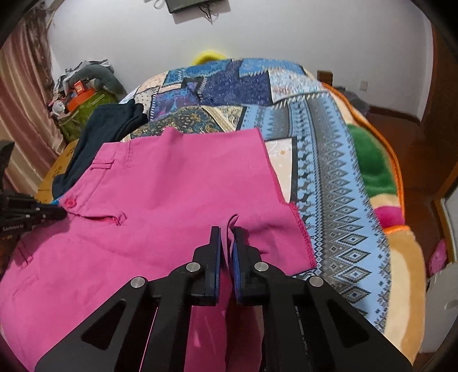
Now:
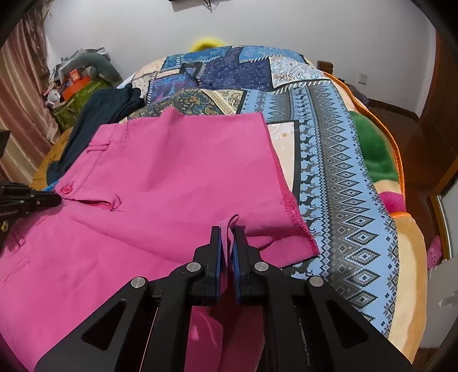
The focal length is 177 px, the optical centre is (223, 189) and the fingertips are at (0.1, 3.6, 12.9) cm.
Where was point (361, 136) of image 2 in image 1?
[359, 149]
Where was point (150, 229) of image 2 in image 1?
[153, 245]
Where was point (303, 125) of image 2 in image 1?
[301, 141]
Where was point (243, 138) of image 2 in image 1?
[241, 156]
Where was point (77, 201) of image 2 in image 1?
[82, 217]
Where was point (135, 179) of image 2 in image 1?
[139, 197]
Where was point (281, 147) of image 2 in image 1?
[279, 165]
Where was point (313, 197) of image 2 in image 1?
[309, 215]
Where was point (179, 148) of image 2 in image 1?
[181, 167]
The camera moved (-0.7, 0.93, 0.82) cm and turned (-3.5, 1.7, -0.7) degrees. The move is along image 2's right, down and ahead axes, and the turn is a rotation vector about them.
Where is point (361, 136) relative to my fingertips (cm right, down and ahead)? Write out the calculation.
Match in image 1: (359, 149)
Lens distortion: too large to triangulate
Estimated depth ≈ 17.1 cm
Right of the camera ≈ 18.2 cm
Down from the camera ≈ -7.0 cm
From the fingertips = (right, down, depth) - fingertips = (18.2, -7.0, 17.1) - (0.1, 3.6, 12.9) = (18.1, -10.6, 4.2) cm
Between the fingers? no
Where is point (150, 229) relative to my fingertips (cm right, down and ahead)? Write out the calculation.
Match in image 1: (153, 245)
Lens distortion: small
With the camera's turn undone = (153, 245) rotated by (3.5, -1.7, 0.7) degrees = (148, 233)
Parallax in y = 233 - 229 = 4 px, too small to triangulate
Estimated depth ≈ 13.8 cm
Right of the camera ≈ -6.2 cm
Down from the camera ≈ 3.4 cm
From the fingertips = (right, down, depth) - fingertips = (-6.2, 3.4, 13.8) - (0.1, 3.6, 12.9) = (-6.3, -0.2, 0.9) cm
Between the fingers? no
